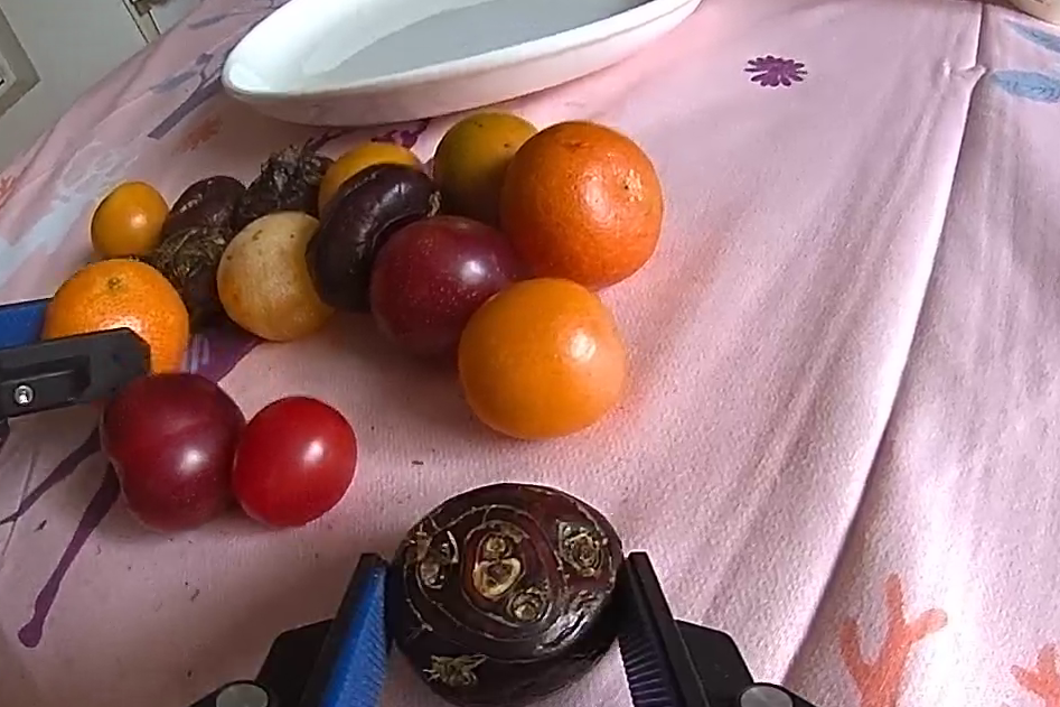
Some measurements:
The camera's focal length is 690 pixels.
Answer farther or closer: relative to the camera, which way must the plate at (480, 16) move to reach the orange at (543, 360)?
Closer.
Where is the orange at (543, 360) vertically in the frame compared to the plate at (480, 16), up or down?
Down.
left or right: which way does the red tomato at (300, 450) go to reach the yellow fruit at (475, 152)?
Right.
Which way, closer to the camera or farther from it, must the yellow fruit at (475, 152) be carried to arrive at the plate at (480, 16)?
Farther.
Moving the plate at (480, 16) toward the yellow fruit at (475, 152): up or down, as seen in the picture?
Down.
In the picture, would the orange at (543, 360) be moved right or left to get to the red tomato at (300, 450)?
Left.
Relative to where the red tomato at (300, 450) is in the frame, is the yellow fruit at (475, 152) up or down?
Up.
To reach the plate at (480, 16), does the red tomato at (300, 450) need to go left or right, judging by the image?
Right.
